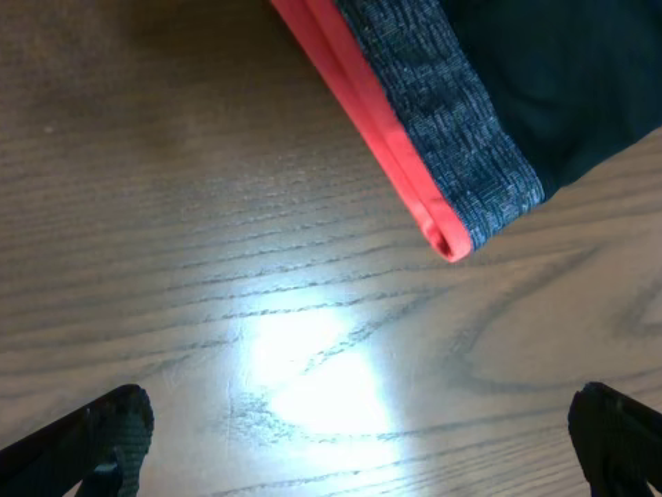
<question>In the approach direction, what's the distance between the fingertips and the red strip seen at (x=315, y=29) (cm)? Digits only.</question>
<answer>10.5</answer>
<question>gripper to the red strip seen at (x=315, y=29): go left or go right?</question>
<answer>left</answer>
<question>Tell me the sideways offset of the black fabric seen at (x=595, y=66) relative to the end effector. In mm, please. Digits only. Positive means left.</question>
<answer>-98</answer>
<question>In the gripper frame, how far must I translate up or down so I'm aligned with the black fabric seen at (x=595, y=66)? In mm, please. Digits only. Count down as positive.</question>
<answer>-59</answer>
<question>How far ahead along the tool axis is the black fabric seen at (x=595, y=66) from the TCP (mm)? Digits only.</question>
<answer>131</answer>
